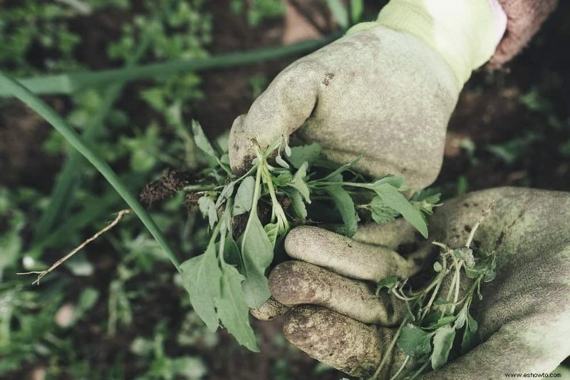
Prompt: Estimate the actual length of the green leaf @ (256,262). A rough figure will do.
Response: 5 centimetres

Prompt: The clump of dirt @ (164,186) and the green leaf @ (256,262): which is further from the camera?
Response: the clump of dirt

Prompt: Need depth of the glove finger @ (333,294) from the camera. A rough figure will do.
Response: 31 centimetres

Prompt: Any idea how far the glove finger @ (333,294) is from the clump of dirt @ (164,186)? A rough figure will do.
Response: 11 centimetres

